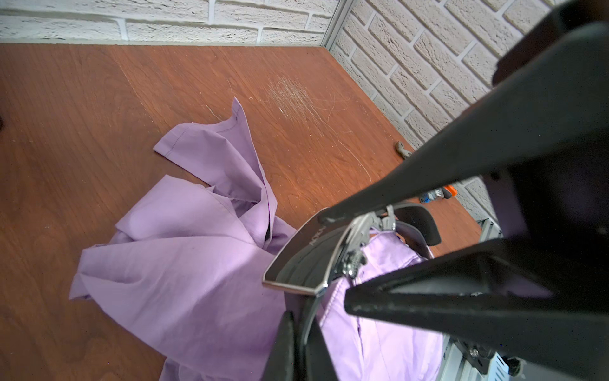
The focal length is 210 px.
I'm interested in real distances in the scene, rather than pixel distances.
(1) Any idea how far the spot at pixel [129, 69] is from the spot at pixel [156, 167]?
Solution: Going straight from the spot at pixel [129, 69] to the spot at pixel [156, 167] covers 195 millimeters.
(2) How far are the spot at pixel [278, 133] and the spot at pixel [262, 184] from each other?
Solution: Going straight from the spot at pixel [278, 133] to the spot at pixel [262, 184] covers 163 millimeters.
(3) Given the spot at pixel [129, 69] and the spot at pixel [156, 167], return the one closer to the camera.
Solution: Of the spot at pixel [129, 69] and the spot at pixel [156, 167], the shallower in depth is the spot at pixel [156, 167].
(4) Next: the spot at pixel [188, 47] or the spot at pixel [306, 86], which is closer to the camera?
Solution: When the spot at pixel [188, 47] and the spot at pixel [306, 86] are compared by distance to the camera, the closer is the spot at pixel [188, 47].
(5) Give me the depth of the spot at pixel [278, 133].
Solution: The range from the camera to the spot at pixel [278, 133] is 432 millimeters.
(6) Give me the depth of the spot at pixel [262, 184].
Solution: The spot at pixel [262, 184] is at a depth of 306 millimeters.
(7) Guess how far the spot at pixel [402, 72] is from the lens.
Solution: The range from the camera to the spot at pixel [402, 72] is 615 millimeters.
